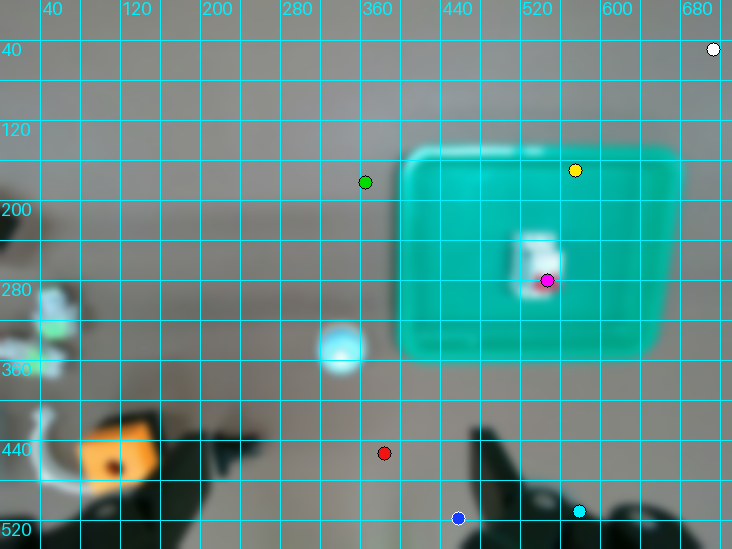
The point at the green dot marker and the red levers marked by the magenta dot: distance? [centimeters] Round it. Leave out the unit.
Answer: 24
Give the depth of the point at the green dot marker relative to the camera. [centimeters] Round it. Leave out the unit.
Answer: 53
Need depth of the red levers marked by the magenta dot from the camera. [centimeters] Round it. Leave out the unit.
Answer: 49
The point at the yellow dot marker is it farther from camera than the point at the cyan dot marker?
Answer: Yes
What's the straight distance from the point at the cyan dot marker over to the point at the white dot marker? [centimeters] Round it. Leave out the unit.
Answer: 61
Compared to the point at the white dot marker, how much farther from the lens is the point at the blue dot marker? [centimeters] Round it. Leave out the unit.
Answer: 15
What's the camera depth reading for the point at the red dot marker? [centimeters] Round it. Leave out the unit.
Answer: 62
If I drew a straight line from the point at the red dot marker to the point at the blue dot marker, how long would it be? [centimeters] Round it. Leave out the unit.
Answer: 16
